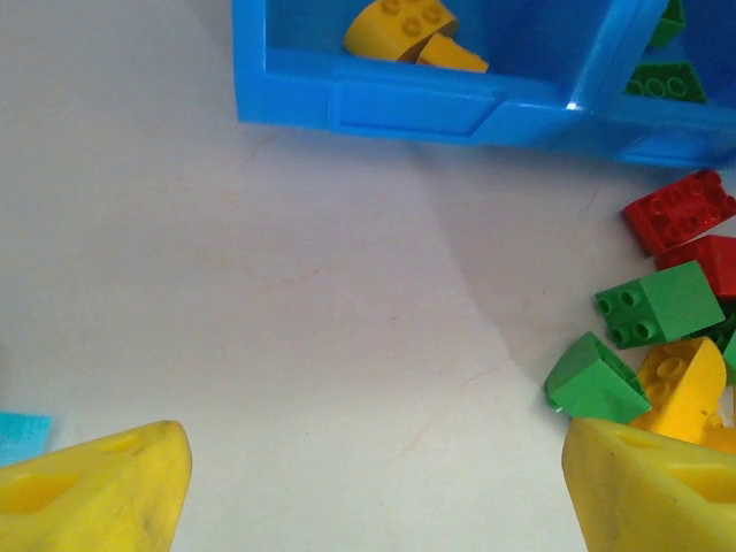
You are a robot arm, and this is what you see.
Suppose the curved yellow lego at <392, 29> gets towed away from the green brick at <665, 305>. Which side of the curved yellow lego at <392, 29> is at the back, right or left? right
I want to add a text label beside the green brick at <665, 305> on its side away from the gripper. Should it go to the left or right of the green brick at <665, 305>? right
